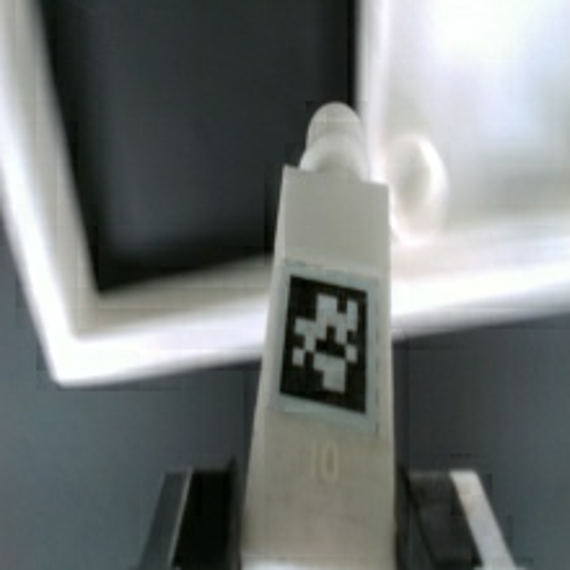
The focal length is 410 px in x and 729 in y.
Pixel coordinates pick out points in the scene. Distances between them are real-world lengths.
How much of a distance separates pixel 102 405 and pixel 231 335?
0.12 meters

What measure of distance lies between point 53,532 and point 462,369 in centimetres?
33.3

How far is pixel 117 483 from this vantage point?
0.33 m

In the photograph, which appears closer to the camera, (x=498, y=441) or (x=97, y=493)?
(x=498, y=441)

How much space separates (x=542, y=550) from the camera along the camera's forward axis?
1.044 ft

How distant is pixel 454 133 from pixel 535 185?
0.05 metres

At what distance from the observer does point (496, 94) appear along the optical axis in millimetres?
224

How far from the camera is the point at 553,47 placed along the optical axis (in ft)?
0.71

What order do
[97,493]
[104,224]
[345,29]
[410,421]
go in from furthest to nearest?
[97,493] > [410,421] > [104,224] > [345,29]

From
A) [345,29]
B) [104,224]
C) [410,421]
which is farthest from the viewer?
[410,421]

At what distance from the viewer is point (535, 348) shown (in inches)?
10.52

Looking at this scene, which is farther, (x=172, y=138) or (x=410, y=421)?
(x=410, y=421)

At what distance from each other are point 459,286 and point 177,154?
0.569 feet

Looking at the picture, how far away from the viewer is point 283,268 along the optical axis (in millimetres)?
88

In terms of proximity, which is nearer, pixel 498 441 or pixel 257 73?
pixel 257 73

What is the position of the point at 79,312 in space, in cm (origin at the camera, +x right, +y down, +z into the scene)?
(-12.7, 0.9, 25.5)

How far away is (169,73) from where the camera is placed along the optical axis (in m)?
0.24

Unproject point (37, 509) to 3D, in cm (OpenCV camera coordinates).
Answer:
(-20.4, 10.4, 34.0)

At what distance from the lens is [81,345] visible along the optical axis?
0.852 ft

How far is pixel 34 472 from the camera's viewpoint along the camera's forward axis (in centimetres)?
32.8

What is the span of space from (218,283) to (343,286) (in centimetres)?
18.4

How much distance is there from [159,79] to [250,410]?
0.14 m

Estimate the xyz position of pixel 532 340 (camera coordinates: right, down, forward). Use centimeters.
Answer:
(16.1, 2.0, 26.5)
